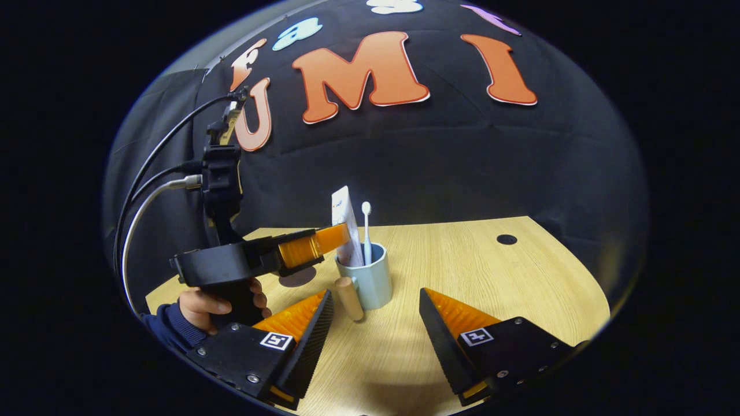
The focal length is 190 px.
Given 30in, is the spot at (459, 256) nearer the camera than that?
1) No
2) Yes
2

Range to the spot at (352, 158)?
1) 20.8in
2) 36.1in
1

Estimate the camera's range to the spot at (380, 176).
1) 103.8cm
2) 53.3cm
2

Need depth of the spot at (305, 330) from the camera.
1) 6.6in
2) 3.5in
2

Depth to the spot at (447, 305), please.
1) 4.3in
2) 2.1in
1

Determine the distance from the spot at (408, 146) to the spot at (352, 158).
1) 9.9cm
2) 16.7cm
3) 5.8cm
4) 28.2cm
2

